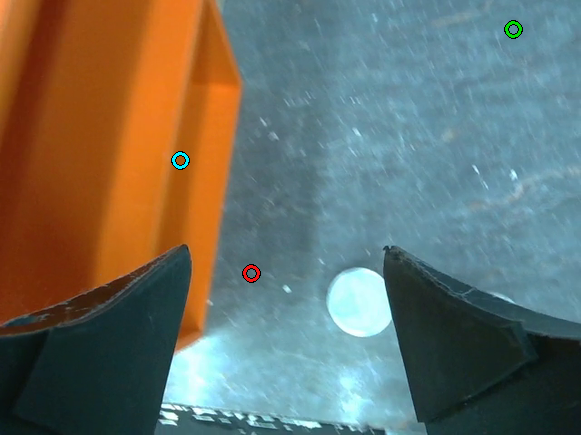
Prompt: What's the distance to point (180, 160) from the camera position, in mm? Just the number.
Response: 447

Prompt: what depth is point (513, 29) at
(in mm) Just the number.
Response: 487

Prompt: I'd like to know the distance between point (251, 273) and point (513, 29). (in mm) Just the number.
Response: 490

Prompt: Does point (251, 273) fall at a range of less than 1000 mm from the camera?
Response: yes

